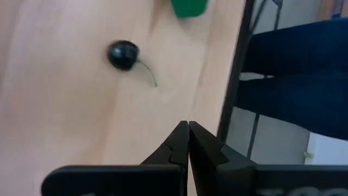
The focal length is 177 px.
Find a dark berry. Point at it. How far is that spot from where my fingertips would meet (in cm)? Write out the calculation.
Where the fingertips would meet: at (191, 130), depth ≈ 11.0 cm
Dark berry: at (122, 55), depth ≈ 13.7 cm
Ahead = object depth − fingertip depth = 13.7 − 11.0 = 2.7 cm
Right of the fingertips ≈ -5.1 cm
Down from the fingertips ≈ -5.3 cm
Total distance = √(ahead² + right² + down²) = √(2.7² + (-5.1)² + (-5.3)²) = 7.8 cm
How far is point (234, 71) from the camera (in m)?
0.246
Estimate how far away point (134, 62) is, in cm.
14.5
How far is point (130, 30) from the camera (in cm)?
16.0
